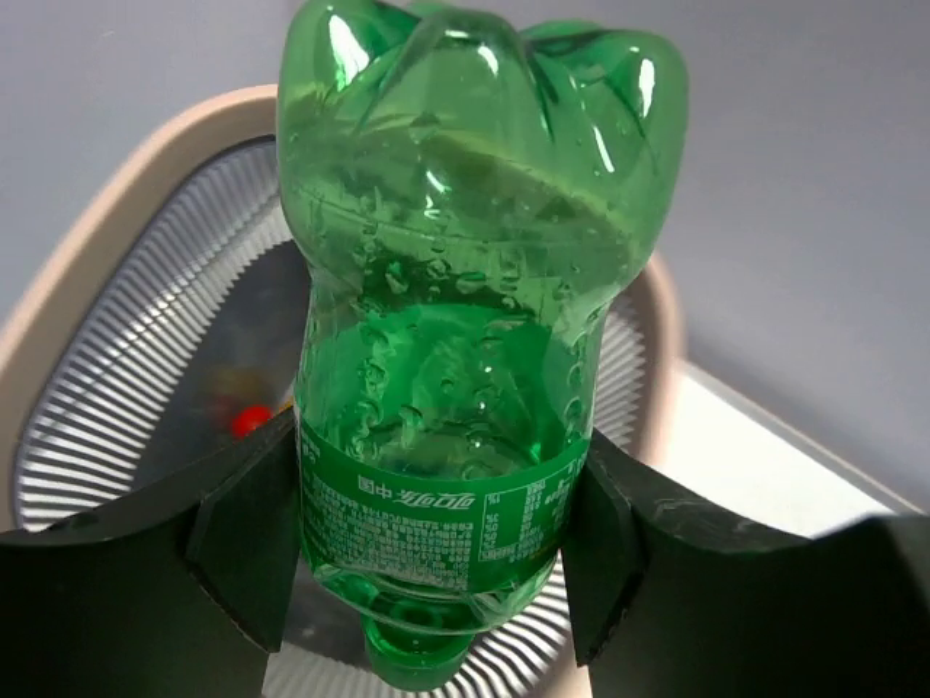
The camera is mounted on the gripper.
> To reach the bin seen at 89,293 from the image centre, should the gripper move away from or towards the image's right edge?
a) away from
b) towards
a
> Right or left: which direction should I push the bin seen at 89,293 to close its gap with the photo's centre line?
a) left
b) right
b
